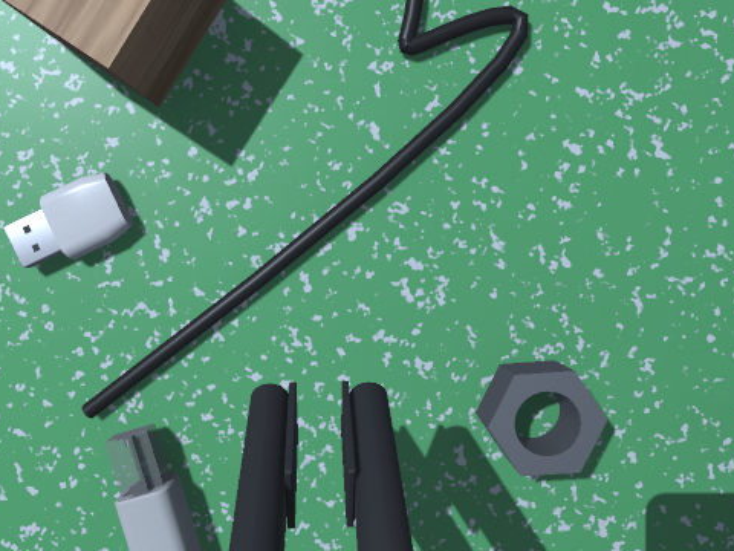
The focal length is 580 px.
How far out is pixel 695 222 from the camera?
0.161 meters

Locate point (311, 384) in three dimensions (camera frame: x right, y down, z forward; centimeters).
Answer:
(-1.5, 3.0, 15.8)

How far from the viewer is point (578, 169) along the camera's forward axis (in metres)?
0.159

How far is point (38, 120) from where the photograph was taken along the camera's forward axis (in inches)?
5.93

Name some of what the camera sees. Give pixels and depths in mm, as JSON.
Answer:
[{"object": "nut", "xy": [561, 436], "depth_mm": 155}, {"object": "plug", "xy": [150, 495], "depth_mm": 143}, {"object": "USB stick", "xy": [71, 221], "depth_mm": 145}]

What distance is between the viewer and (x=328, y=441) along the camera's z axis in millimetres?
159

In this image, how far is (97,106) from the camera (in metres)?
0.151

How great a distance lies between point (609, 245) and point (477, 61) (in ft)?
0.197

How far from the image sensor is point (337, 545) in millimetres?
161

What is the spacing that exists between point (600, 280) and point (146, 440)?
0.127 meters

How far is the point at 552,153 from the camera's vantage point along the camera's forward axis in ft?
0.518

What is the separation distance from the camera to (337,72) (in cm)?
15.4

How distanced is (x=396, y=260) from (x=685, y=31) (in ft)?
0.315

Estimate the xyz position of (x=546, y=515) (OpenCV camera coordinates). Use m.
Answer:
(0.049, 0.066, 0.163)

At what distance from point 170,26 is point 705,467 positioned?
0.587 ft
